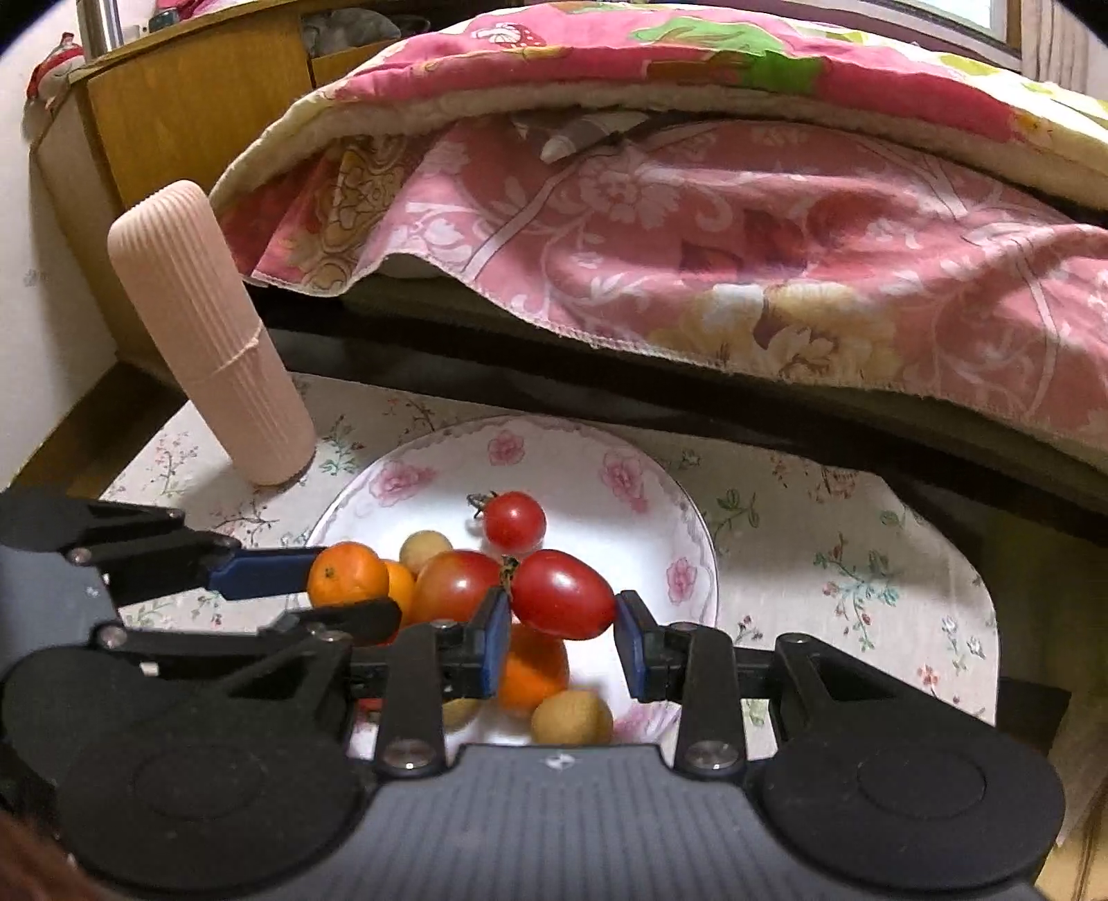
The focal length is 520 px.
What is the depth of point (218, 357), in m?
0.214
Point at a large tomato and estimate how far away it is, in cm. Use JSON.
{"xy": [454, 586], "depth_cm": 18.8}
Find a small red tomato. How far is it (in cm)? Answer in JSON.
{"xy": [514, 520], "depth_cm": 22.3}
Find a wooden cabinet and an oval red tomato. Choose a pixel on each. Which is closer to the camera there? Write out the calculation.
Wooden cabinet: pixel (186, 117), depth ≈ 40.6 cm
Oval red tomato: pixel (563, 594), depth ≈ 13.6 cm
Compare the depths: 13.6 < 40.6
Answer: oval red tomato
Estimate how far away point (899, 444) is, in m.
0.195
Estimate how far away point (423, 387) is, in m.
0.290
